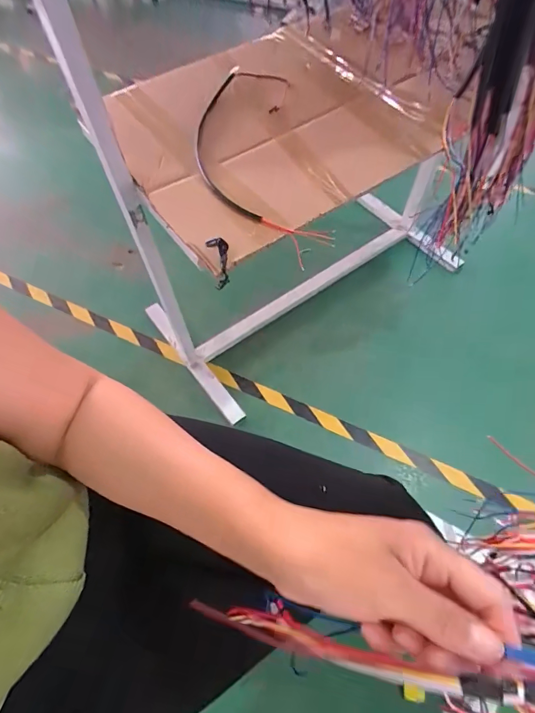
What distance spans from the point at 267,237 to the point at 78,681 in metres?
0.538

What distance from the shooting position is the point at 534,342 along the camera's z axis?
0.867 meters

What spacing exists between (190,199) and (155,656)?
581 millimetres

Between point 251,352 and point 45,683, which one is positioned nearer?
point 45,683

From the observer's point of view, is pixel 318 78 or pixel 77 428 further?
pixel 318 78

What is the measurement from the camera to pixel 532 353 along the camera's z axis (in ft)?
2.842

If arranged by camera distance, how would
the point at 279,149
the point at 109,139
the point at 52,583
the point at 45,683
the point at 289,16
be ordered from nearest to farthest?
the point at 52,583, the point at 45,683, the point at 109,139, the point at 279,149, the point at 289,16

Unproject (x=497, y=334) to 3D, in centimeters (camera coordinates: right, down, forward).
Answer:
(55.1, -5.2, 91.5)

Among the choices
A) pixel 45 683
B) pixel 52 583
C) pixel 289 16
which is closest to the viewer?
pixel 52 583

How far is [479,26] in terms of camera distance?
75.2 centimetres

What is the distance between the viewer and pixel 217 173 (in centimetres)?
61.7

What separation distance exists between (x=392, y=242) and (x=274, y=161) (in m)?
0.804

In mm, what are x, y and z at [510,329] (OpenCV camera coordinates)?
(573, -64, 902)

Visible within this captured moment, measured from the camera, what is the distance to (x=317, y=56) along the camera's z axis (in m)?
0.762

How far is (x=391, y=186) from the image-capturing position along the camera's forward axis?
4.140 feet

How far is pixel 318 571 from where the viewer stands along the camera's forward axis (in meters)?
0.195

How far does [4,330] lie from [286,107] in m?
0.660

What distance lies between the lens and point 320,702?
2.552ft

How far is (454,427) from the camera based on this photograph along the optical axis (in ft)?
3.097

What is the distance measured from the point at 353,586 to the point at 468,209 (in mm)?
832

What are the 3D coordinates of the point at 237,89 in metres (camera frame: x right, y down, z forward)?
(-0.057, -0.514, 0.735)

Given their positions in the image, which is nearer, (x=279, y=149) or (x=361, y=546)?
(x=361, y=546)

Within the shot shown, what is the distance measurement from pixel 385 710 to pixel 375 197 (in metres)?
1.401
